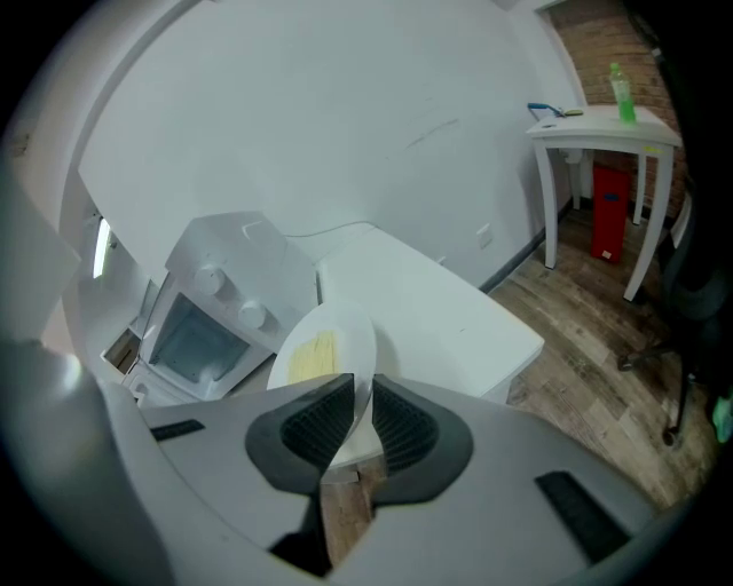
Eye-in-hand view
how far the microwave at pixel x=219, y=299 from the surface at x=320, y=153
Reply in plain English. Answer: Straight line: 0.529 metres.
how far the surface at x=310, y=416 from the surface at x=449, y=185
Reply in plain English. Answer: Straight line: 0.811 metres.
how far the white counter at pixel x=424, y=308 from the plate at pixel x=332, y=333
Reply in plain English. Answer: Straight line: 0.114 metres.
how far the surface at x=470, y=317 from the surface at x=430, y=325
Reply in plain English. Answer: Straight line: 0.043 metres.
how far the surface at x=448, y=286 from the surface at x=507, y=325
Reply in plain English. Answer: Straight line: 0.086 metres.
